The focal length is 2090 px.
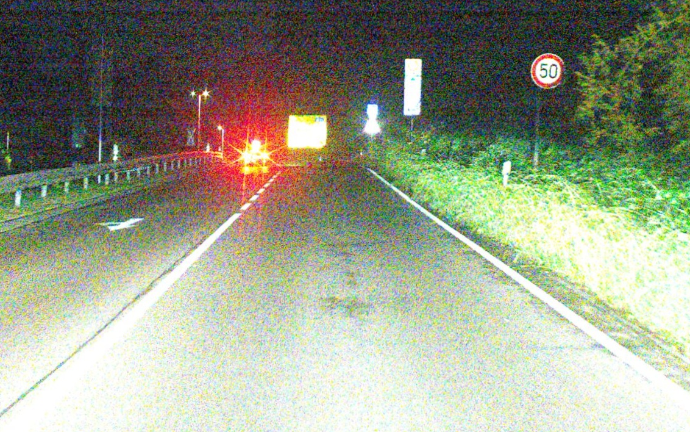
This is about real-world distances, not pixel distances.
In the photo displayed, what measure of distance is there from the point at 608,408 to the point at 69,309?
7712 mm

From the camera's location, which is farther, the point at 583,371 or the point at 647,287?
the point at 647,287

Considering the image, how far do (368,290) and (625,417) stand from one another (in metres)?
9.15

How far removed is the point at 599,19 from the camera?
3807 cm

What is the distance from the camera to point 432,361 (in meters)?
14.0

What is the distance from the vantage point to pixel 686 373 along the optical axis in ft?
43.8

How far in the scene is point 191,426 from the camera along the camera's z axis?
10910 millimetres

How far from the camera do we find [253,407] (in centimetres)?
1156

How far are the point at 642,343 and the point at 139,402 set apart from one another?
15.4 ft

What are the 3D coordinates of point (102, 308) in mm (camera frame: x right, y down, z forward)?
(-2106, 796, 18153)

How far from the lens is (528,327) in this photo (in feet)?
54.4

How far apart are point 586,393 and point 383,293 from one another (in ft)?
25.0

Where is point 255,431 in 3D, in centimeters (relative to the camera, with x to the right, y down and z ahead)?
(-46, 109, 1071)

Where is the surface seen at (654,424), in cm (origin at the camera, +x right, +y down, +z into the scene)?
(163, 109, 1102)

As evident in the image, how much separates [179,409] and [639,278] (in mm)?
7041

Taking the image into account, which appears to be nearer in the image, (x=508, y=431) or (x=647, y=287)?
(x=508, y=431)

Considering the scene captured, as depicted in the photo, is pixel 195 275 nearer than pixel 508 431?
No

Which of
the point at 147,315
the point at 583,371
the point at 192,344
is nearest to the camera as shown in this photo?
the point at 583,371

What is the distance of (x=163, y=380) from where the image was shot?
12801mm

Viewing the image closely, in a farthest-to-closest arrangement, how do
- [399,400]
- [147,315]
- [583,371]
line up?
1. [147,315]
2. [583,371]
3. [399,400]

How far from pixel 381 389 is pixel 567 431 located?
6.63ft

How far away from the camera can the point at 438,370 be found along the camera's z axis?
1346cm

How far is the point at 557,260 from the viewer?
23.6 metres
